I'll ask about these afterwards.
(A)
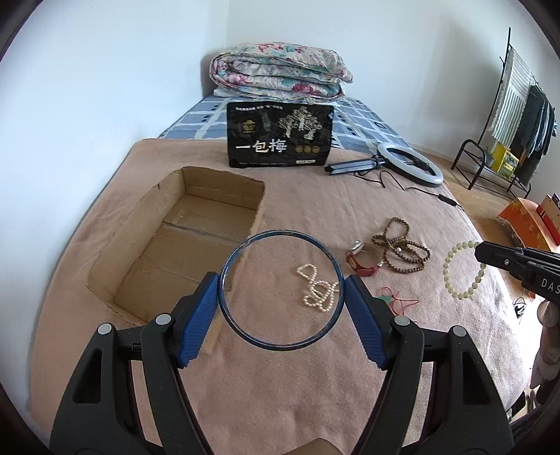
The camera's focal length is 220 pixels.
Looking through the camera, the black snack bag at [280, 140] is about 0.45 m away.
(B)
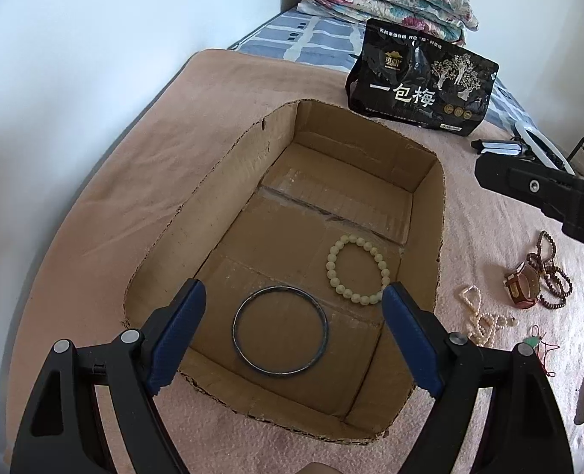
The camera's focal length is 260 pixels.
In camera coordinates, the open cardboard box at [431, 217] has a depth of 0.21 m.
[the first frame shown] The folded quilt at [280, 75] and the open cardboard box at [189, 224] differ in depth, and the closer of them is the open cardboard box.
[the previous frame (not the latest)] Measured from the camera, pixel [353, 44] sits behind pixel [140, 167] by 0.63 m.
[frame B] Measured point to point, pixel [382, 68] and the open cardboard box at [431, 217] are 0.23 m apart.
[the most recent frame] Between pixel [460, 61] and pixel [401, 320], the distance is 0.39 m.
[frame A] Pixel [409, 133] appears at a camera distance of 1.56 m.
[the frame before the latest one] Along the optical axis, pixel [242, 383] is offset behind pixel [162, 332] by 0.13 m.
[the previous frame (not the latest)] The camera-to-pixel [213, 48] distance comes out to 0.89 m.
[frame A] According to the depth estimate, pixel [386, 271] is 0.31 m from the camera.
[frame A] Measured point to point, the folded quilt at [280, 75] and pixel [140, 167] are 0.86 m apart.
